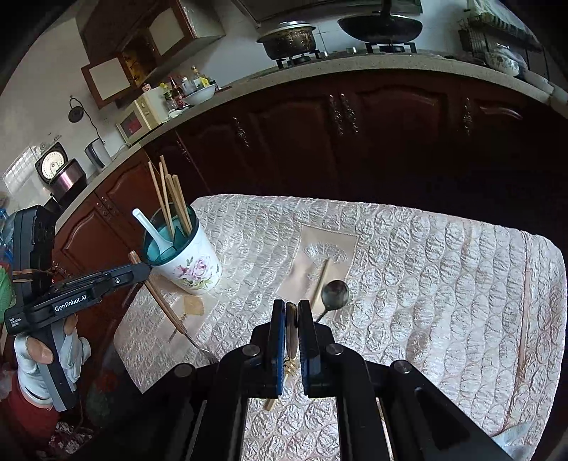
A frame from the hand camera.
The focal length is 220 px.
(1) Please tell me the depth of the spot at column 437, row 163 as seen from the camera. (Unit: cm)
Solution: Approx. 57.3 centimetres.
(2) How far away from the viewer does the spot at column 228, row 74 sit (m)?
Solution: Approx. 1.044 metres.
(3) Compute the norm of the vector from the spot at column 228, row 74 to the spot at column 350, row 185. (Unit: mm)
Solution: Approx. 1126 millimetres.
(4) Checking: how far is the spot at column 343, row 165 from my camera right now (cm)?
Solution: Approx. 76.0 centimetres.
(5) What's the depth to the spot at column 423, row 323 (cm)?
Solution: Approx. 22.8 centimetres.
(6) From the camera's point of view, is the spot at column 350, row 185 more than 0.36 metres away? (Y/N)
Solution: Y.
